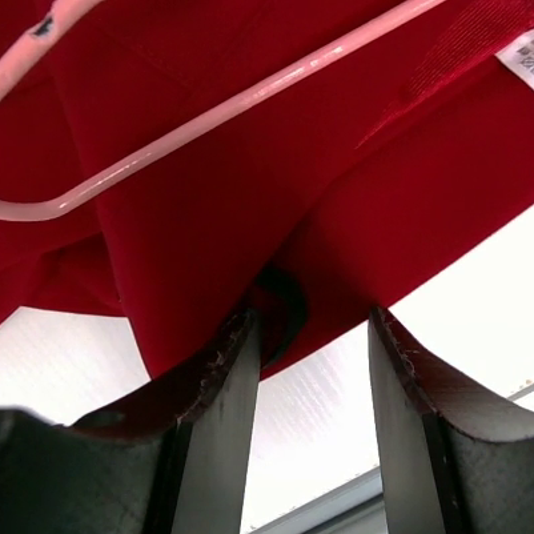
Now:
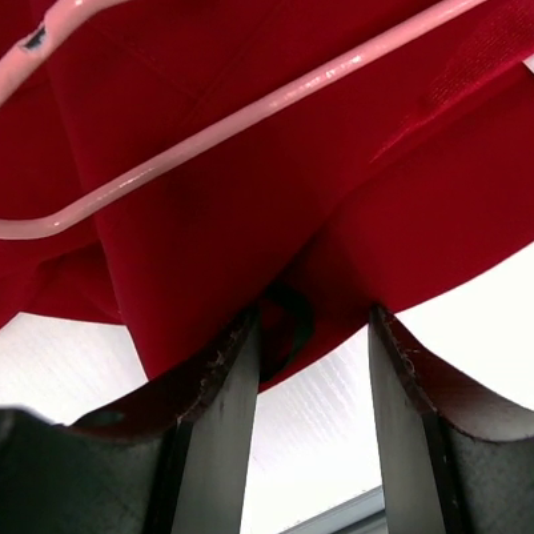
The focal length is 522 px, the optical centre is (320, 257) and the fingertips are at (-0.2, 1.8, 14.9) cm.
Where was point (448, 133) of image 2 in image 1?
[427, 122]
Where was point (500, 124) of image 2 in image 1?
[475, 112]
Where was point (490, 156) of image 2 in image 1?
[467, 142]
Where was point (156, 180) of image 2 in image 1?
[153, 165]
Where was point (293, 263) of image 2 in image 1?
[280, 251]
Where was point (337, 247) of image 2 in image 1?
[324, 230]
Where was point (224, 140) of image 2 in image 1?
[217, 126]
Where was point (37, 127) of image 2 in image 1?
[37, 123]
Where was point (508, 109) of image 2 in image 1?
[482, 98]
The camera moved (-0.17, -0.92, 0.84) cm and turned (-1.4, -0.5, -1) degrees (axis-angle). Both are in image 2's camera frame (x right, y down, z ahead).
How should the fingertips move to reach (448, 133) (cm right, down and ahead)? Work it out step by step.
In image 1: (427, 122)
Lens distortion: small
Corrected for the turn = (427, 122) rotated by (1.4, 0.5, 1) degrees = (435, 110)
Disparity in y = 110 − 133 = -23 px
Pixels from centre = 110 − 257 = -147 px
Depth = (focal length × move down − pixels from centre × move ahead) / disparity = (522 × (-0.92) − (-147) × 0.84) / (-23) = (-480.24 − (-123.48)) / (-23) = -356.76 / (-23) = 15.5 cm
Right of the camera = (x − centre x) × depth / focal length = (448 − 320) × 15.5 / 522 = 3.8 cm
Down from the camera = (y − centre y) × depth / focal length = (133 − 257) × 15.5 / 522 = -3.7 cm
Offset = (right, down, depth) − fingertips = (3.8, -3.7, 15.5) − (-0.2, 1.8, 14.9) = (4.0, -5.5, 0.6) cm
Would closing now pinch that exact spot? no
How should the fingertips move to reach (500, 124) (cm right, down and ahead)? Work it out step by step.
In image 1: (475, 112)
Lens distortion: small
Corrected for the turn = (475, 112) rotated by (1.4, 0.5, 1) degrees = (484, 101)
Disparity in y = 101 − 124 = -23 px
Pixels from centre = 101 − 257 = -156 px
Depth = (focal length × move down − pixels from centre × move ahead) / disparity = (522 × (-0.92) − (-156) × 0.84) / (-23) = (-480.24 − (-131.04)) / (-23) = -349.2 / (-23) = 15.2 cm
Right of the camera = (x − centre x) × depth / focal length = (500 − 320) × 15.2 / 522 = 5.2 cm
Down from the camera = (y − centre y) × depth / focal length = (124 − 257) × 15.2 / 522 = -3.9 cm
Offset = (right, down, depth) − fingertips = (5.2, -3.9, 15.2) − (-0.2, 1.8, 14.9) = (5.4, -5.7, 0.3) cm
Would closing now pinch that exact spot? no
